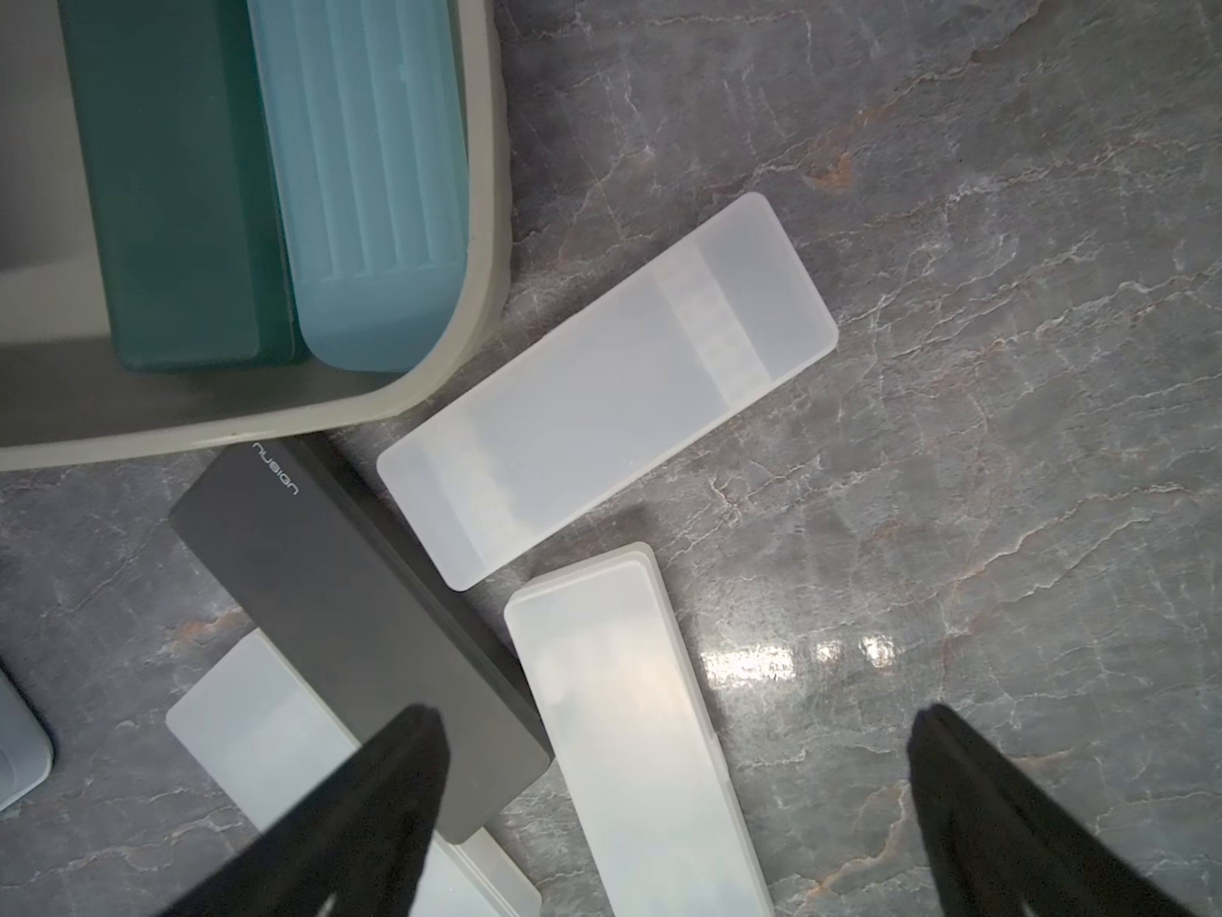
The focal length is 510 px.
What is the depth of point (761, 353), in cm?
20.4
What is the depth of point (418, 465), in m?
0.219
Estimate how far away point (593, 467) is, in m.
0.214
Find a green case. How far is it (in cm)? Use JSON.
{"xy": [160, 59], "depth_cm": 20.1}
